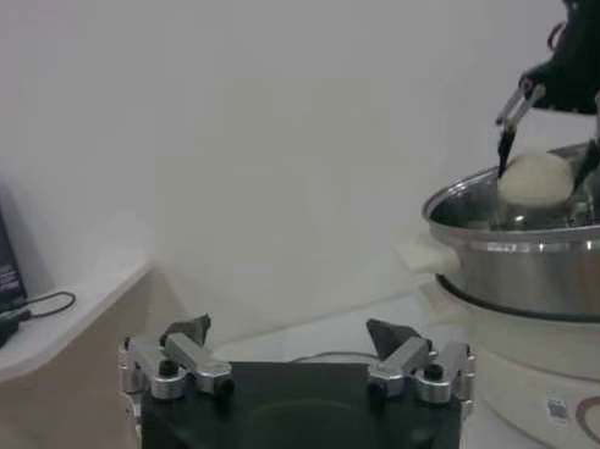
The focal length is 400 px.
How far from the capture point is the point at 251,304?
0.763 meters

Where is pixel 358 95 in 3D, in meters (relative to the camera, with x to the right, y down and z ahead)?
(0.095, -0.211, 0.668)

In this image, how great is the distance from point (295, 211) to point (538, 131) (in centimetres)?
41.2

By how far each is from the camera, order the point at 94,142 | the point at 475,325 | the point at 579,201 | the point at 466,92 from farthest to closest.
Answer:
the point at 94,142 → the point at 466,92 → the point at 579,201 → the point at 475,325

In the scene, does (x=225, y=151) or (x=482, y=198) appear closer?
(x=482, y=198)

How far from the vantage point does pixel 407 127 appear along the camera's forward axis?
675 millimetres

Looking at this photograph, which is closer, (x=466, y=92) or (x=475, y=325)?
(x=475, y=325)

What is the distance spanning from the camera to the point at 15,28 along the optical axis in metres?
0.676

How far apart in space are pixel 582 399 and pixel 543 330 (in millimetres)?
65

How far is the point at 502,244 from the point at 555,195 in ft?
0.595

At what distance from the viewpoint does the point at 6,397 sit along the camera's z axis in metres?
0.835

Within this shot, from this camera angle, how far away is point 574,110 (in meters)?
0.396

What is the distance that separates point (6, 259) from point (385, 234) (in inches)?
27.85

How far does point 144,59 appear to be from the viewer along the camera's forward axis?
2.217 feet

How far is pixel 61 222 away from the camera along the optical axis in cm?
74.8

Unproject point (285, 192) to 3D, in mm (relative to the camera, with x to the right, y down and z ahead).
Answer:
(-27, -57, 712)

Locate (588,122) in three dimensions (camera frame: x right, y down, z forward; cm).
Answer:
(45.1, -16.0, 65.5)

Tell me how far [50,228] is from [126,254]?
160 mm

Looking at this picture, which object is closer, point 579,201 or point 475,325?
point 475,325

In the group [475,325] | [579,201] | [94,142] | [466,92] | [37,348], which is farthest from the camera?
[94,142]

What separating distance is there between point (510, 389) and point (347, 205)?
1.297 ft

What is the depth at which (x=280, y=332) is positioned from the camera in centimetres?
74.5

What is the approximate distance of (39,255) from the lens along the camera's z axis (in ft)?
2.507
